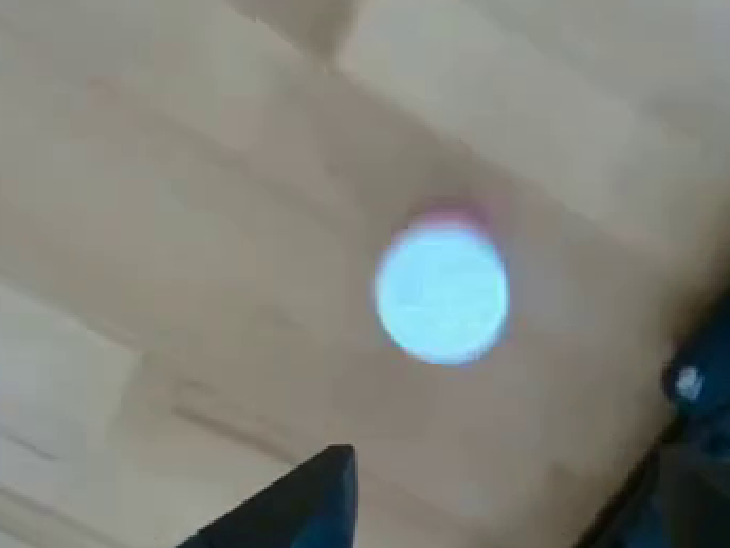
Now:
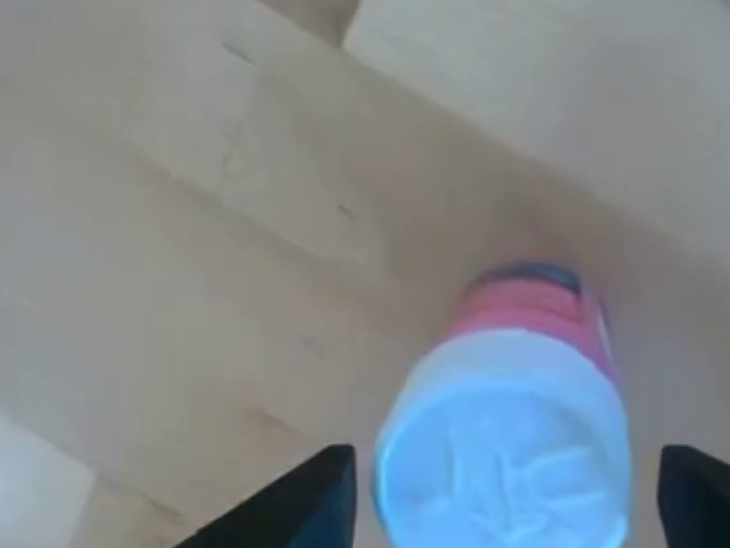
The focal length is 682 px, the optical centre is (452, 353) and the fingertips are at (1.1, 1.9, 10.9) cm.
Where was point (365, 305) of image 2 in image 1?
[340, 235]
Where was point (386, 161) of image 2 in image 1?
[358, 139]
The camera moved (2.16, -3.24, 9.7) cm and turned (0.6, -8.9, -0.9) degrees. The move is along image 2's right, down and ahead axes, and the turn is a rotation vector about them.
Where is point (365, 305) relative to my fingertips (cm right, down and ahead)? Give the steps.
Match in image 1: (340, 235)
Lens distortion: small
With the camera's turn undone = (340, 235) rotated by (-0.6, 8.9, 0.9) degrees = (449, 243)
Parallax in x = 449 - 365 = 84 px
Pixels from centre = 449 - 452 = -3 px
Depth = (focal length * move right - pixels from centre * move ahead) / parallax = (682 * 2.16 - (-3) * 9.7) / 84 = (1473.12 - (-29.1)) / 84 = 1502.22 / 84 = 17.9 cm
Right of the camera = (x - centre x) * depth / focal length = (365 - 452) * 17.9 / 682 = -2.3 cm
Down from the camera = (y - centre y) * depth / focal length = (305 - 353) * 17.9 / 682 = -1.3 cm
Offset = (right, down, depth) - fingertips = (-2.3, -1.3, 17.9) - (1.1, 1.9, 10.9) = (-3.4, -3.2, 7.0) cm
Between the fingers? no
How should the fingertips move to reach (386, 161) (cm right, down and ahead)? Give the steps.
Match in image 1: (358, 139)
Lens distortion: small
With the camera's turn undone = (358, 139) rotated by (-0.6, 8.9, 0.9) degrees = (468, 148)
Parallax in x = 468 - 386 = 82 px
Pixels from centre = 468 - 452 = 16 px
Depth = (focal length * move right - pixels from centre * move ahead) / parallax = (682 * 2.16 - 16 * 9.7) / 82 = (1473.12 - 155.2) / 82 = 1317.92 / 82 = 16.1 cm
Right of the camera = (x - centre x) * depth / focal length = (386 - 452) * 16.1 / 682 = -1.6 cm
Down from the camera = (y - centre y) * depth / focal length = (161 - 353) * 16.1 / 682 = -4.5 cm
Offset = (right, down, depth) - fingertips = (-1.6, -4.5, 16.1) - (1.1, 1.9, 10.9) = (-2.7, -6.4, 5.2) cm
Between the fingers? no
